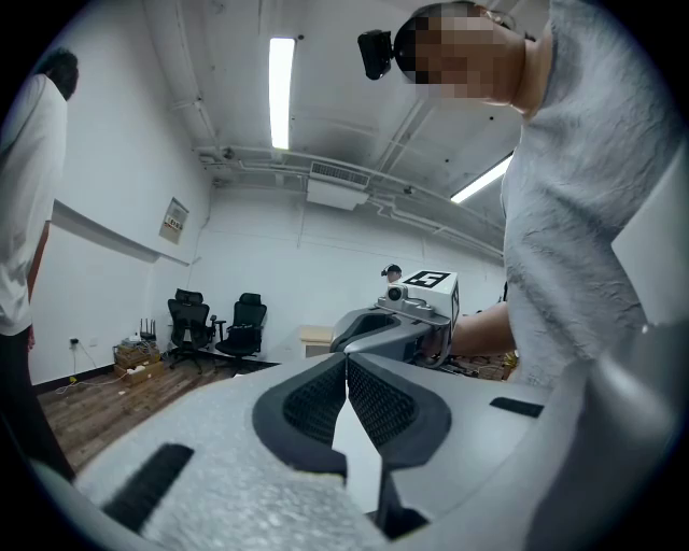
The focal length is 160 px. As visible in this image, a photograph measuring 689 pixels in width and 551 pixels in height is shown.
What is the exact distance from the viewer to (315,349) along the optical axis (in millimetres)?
2394

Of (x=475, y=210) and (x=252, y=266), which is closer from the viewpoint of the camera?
(x=252, y=266)

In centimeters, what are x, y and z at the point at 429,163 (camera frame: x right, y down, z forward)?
(150.7, -199.9, 237.4)

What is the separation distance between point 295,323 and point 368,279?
147.2cm

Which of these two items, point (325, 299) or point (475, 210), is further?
point (475, 210)

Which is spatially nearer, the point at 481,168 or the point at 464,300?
the point at 481,168

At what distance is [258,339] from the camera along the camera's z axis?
6.667ft

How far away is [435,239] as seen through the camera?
11.664 ft

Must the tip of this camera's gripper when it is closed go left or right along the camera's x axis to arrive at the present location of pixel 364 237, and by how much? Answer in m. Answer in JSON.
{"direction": "right", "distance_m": 0.373}

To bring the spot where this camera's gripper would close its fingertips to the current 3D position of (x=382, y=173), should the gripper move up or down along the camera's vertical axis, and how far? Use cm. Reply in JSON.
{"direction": "up", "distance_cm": 150.3}

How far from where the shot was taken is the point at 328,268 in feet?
9.060

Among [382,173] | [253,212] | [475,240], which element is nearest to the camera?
[382,173]

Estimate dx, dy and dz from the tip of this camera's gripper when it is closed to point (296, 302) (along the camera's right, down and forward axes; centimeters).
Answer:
(-77.3, 39.8, 241.7)

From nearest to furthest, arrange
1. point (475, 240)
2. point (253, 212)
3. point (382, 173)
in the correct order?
point (382, 173) < point (253, 212) < point (475, 240)

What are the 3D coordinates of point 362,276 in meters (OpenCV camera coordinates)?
(0.320, 0.021, 2.899)

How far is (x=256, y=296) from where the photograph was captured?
89.49 inches

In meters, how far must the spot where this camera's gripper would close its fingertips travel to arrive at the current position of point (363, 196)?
2.701

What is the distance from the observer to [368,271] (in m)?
2.948

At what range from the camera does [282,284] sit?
251.4 cm

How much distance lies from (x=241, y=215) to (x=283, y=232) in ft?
2.722

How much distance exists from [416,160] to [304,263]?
2653 mm

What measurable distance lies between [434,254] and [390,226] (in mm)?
1268

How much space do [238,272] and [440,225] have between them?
148.19 inches

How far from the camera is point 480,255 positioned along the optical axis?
4049mm

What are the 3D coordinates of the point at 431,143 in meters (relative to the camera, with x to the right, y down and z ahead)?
(1.380, -2.094, 1.989)

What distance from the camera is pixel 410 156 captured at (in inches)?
90.53

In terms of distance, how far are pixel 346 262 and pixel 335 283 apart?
1.423ft
